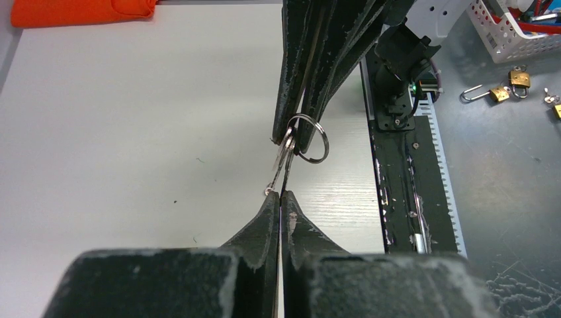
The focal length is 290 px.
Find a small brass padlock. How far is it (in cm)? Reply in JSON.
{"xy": [518, 77], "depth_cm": 56.3}
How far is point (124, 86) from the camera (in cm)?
56.0
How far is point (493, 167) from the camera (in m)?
0.51
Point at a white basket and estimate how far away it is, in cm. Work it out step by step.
Pixel: (511, 46)
Edge pixels: (499, 62), (516, 23)
Span in pixels = sqrt((516 - 499)**2 + (62 - 23)**2) = 43 px
Actual span ~ 7.7 cm
Distance = focal length * actual span / span in pixels = 290 * 7.7 / 43 = 51.9 cm
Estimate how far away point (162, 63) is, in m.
0.58
